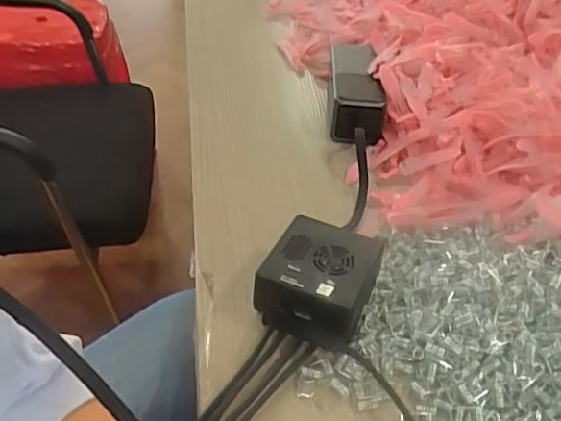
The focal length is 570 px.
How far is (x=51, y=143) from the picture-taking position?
124.6cm

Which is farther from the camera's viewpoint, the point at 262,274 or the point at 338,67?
the point at 338,67

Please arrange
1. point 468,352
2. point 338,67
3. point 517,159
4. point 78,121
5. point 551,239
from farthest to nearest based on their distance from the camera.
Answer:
point 78,121, point 338,67, point 517,159, point 551,239, point 468,352

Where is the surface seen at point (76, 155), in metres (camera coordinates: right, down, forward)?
(-0.418, -0.108, 1.240)

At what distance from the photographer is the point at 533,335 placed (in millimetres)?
378

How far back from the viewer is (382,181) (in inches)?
22.47

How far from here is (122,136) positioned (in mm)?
1237

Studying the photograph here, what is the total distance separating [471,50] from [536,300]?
34.0cm

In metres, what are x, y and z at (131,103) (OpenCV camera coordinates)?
(-0.320, -0.226, 1.310)

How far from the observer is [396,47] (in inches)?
26.32

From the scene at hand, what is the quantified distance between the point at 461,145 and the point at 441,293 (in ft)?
0.651

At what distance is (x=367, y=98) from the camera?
61.4 cm

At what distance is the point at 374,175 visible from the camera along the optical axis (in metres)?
0.580

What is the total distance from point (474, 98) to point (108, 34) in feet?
3.910

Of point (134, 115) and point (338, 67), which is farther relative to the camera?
point (134, 115)

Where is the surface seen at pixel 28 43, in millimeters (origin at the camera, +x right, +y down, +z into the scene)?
(-579, -377, 1433)

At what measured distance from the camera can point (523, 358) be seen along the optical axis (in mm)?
372

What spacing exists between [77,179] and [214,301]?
87.7cm

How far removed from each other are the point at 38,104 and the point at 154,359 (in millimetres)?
1008

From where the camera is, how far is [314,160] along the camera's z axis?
600 millimetres

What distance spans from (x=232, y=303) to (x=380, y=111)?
0.278m

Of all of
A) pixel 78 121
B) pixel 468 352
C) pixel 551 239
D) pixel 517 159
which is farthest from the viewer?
pixel 78 121

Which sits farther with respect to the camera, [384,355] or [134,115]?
[134,115]
